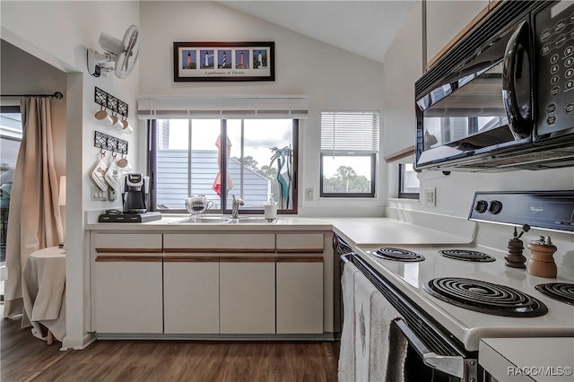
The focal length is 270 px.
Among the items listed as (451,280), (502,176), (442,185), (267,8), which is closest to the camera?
(451,280)

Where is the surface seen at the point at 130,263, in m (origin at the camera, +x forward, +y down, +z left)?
(2.01, 0.53, 1.15)

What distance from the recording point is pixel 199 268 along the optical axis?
2.01 metres

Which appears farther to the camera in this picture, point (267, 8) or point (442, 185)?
point (267, 8)

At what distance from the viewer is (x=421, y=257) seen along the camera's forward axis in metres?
1.01

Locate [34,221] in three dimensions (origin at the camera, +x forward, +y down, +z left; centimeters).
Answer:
(242, 27, 223)

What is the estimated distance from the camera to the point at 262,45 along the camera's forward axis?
2598mm

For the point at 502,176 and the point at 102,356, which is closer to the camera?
the point at 502,176

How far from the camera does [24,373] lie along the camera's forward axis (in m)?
1.69

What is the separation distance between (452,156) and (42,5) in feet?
7.42

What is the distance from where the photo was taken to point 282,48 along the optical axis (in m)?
2.62

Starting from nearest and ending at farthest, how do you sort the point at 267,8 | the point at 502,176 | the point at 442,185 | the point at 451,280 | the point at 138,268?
the point at 451,280 → the point at 502,176 → the point at 442,185 → the point at 138,268 → the point at 267,8

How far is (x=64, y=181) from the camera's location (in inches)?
86.1

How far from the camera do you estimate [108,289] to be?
201 cm

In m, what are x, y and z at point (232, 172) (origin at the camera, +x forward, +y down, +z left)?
(2.74, -0.18, 0.54)

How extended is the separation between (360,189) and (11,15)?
264cm

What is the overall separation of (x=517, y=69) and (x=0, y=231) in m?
3.99

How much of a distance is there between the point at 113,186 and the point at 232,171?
1.02 metres

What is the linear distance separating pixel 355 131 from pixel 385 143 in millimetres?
876

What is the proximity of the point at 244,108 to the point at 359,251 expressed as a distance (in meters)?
1.91

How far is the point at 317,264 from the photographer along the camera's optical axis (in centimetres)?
202

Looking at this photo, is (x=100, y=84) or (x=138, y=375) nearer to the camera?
(x=138, y=375)

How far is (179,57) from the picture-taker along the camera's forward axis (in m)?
2.62
